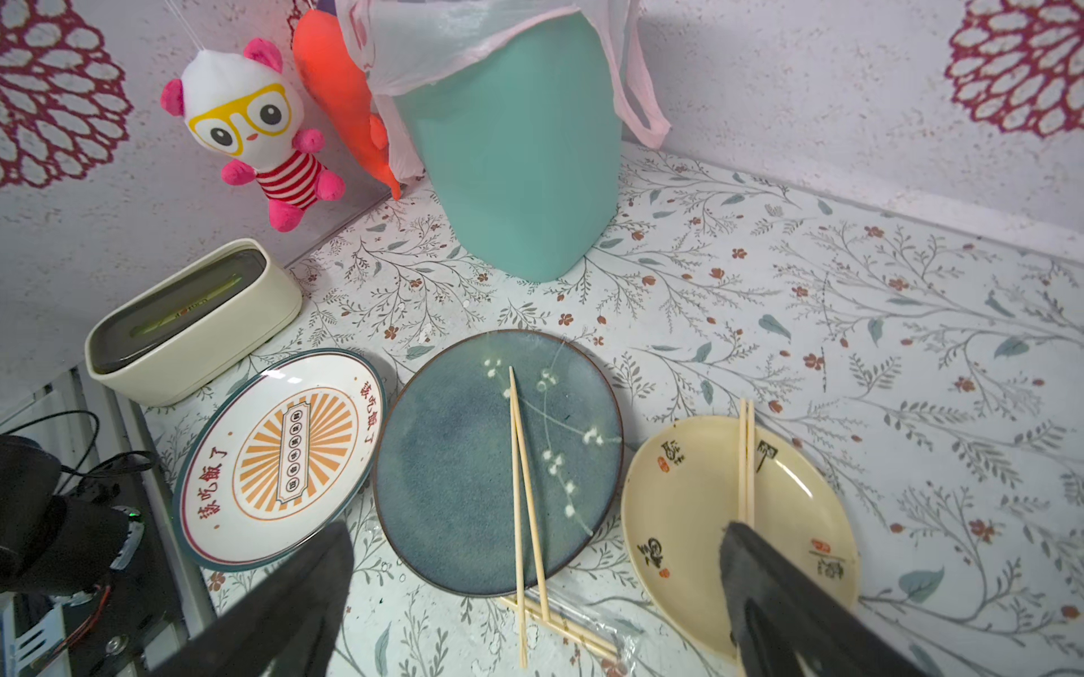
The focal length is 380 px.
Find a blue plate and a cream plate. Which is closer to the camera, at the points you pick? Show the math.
Blue plate: pixel (442, 485), depth ~ 32.5 cm
Cream plate: pixel (280, 457), depth ~ 37.1 cm
Comparison: 32.5 < 37.1
Answer: blue plate
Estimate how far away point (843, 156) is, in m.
0.474
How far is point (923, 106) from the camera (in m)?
0.404
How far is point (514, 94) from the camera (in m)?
0.284
